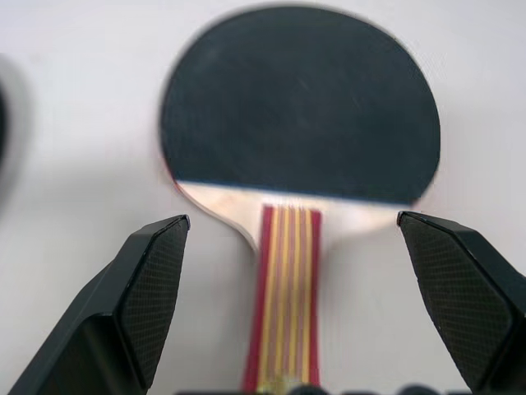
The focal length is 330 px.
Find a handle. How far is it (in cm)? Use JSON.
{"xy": [282, 360], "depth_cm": 11.9}
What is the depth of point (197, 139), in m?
0.161
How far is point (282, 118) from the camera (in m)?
0.168
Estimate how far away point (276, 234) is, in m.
0.145
